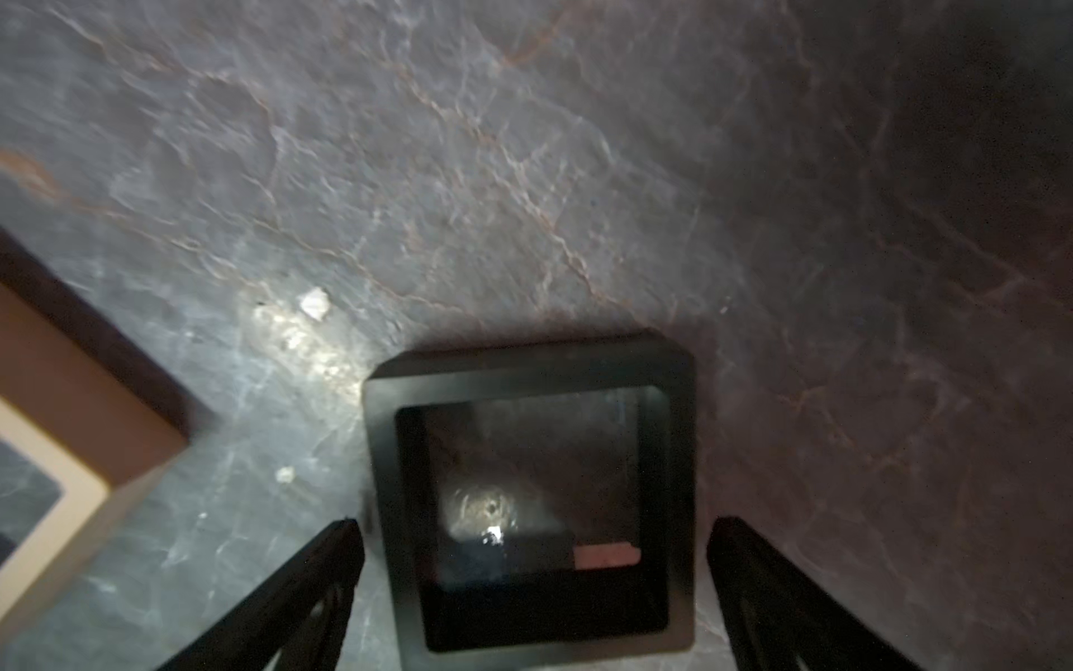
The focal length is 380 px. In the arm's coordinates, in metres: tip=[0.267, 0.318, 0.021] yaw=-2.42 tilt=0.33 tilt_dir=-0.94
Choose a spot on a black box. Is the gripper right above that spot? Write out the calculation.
Black box: pixel (535, 493)
Going straight down, the gripper lands at: (530, 519)
Error right in the picture ~ 0.001 m
Error up in the picture ~ 0.007 m
Picture right, in the arm's axes = (cos(yaw), sin(yaw)) = (cos(-2.42), sin(-2.42)) = (-0.751, -0.661)
Picture up, in the arm's axes = (-sin(yaw), cos(yaw)) = (0.661, -0.751)
Move = error right * picture right + error up * picture up = 0.001 * (-0.751, -0.661) + 0.007 * (0.661, -0.751) = (0.004, -0.006) m
New position = tip + move = (0.267, 0.318) + (0.004, -0.006) = (0.271, 0.312) m
Distance to move = sqrt(0.004**2 + (-0.006)**2) = 0.007 m
Lined up (within 0.02 m)? 0.007 < 0.02, so yes
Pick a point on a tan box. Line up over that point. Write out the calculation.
Tan box: pixel (86, 405)
Going straight down, the gripper lands at: (530, 519)
Error right in the picture ~ -0.101 m
Error up in the picture ~ 0.035 m
Picture right, in the arm's axes = (cos(yaw), sin(yaw)) = (cos(-2.42), sin(-2.42)) = (-0.751, -0.661)
Picture up, in the arm's axes = (-sin(yaw), cos(yaw)) = (0.661, -0.751)
Move = error right * picture right + error up * picture up = -0.101 * (-0.751, -0.661) + 0.035 * (0.661, -0.751) = (0.099, 0.040) m
New position = tip + move = (0.267, 0.318) + (0.099, 0.040) = (0.366, 0.358) m
Distance to move = sqrt(0.099**2 + 0.040**2) = 0.107 m
Lined up before the move (within 0.02 m)? 0.107 >= 0.02, so no
